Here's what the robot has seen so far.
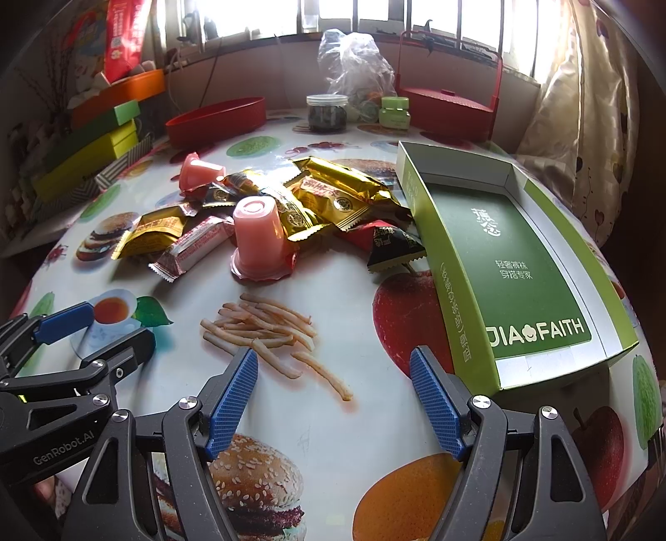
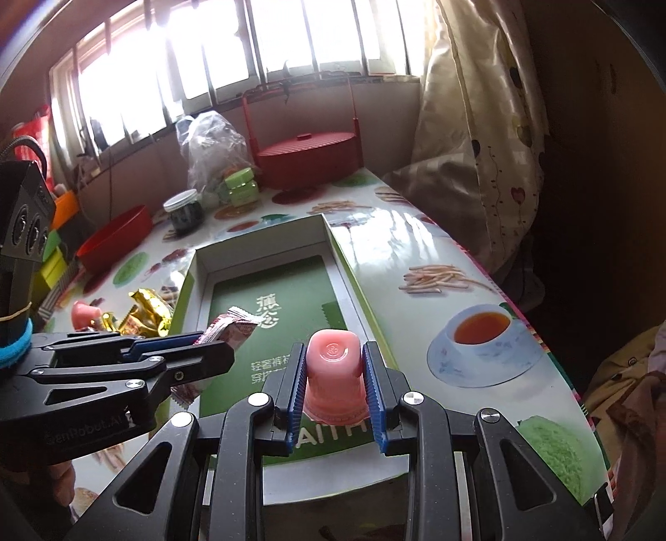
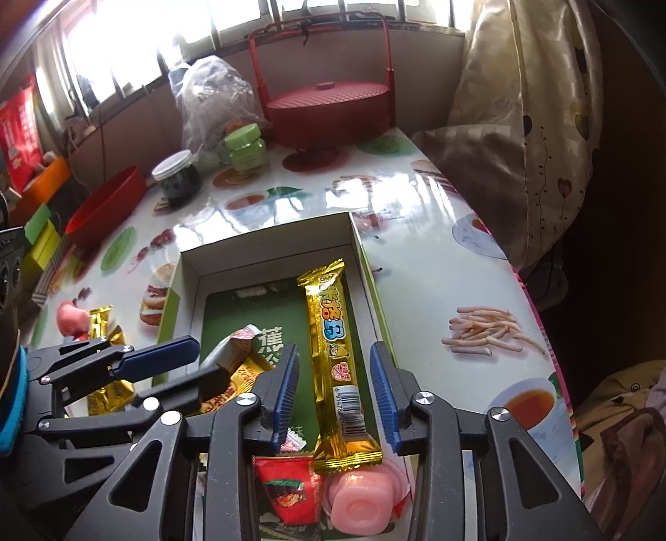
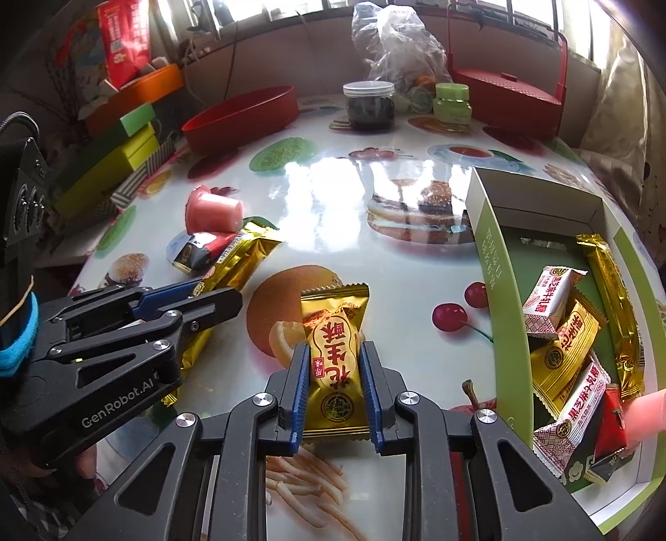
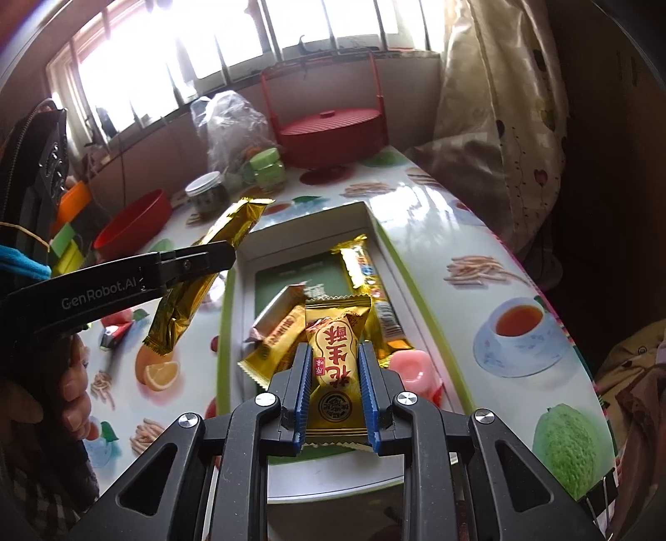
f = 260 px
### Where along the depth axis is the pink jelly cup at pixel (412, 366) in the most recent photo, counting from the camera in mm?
about 126 mm

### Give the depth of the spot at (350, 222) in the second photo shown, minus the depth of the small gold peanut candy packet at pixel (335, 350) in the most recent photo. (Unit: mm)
202 mm

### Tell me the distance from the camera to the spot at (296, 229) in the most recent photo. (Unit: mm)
about 266 mm

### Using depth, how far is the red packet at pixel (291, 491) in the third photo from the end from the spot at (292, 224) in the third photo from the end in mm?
about 176 mm

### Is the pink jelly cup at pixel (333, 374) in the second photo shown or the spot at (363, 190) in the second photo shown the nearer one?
the pink jelly cup at pixel (333, 374) in the second photo shown

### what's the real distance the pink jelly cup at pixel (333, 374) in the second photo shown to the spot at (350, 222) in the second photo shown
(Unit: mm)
about 240 mm

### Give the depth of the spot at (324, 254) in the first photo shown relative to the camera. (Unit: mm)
about 172 mm

